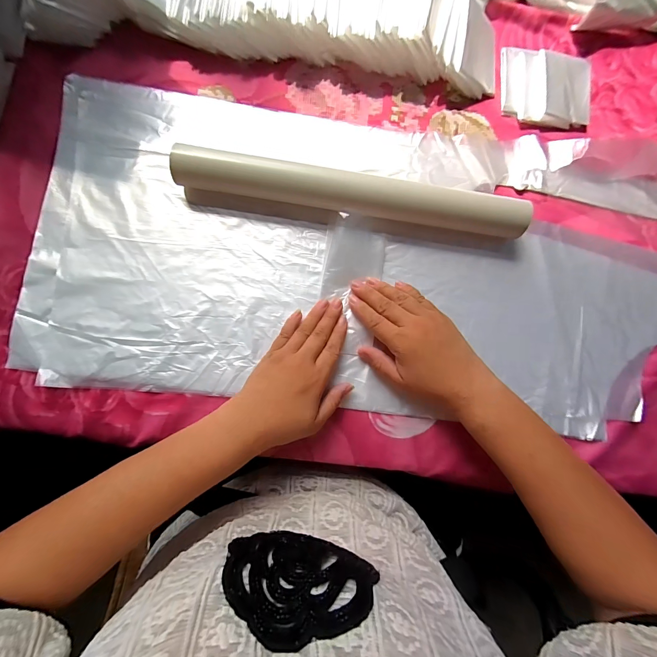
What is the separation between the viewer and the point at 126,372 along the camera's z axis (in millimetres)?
322

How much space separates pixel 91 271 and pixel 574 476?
1.541 feet

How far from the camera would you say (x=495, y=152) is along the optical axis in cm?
36.5

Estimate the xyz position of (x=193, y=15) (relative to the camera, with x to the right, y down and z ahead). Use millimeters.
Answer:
(-135, -313, 325)

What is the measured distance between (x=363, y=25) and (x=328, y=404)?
380 millimetres

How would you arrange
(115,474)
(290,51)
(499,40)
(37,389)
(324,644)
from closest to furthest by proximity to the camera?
(324,644) → (115,474) → (37,389) → (290,51) → (499,40)

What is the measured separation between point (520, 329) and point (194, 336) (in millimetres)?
342

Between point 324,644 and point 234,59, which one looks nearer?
point 324,644

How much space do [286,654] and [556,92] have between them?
561 millimetres

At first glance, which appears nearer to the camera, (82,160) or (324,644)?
(324,644)

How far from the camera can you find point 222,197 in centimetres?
34.0

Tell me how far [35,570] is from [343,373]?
0.863 feet

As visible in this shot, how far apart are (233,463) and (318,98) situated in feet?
1.275

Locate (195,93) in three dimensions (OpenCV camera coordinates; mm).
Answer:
(-145, -257, 355)

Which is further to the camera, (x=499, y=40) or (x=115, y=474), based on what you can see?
(x=499, y=40)

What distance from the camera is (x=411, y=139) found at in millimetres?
367

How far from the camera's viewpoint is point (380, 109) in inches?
14.50

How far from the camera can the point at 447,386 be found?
0.956 ft

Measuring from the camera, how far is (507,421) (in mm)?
273

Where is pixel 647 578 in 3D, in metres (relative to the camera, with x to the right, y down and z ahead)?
(0.214, 0.168, 0.218)

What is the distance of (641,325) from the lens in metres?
0.357

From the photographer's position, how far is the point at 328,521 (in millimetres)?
298

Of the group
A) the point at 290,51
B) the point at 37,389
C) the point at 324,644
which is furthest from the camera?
the point at 290,51
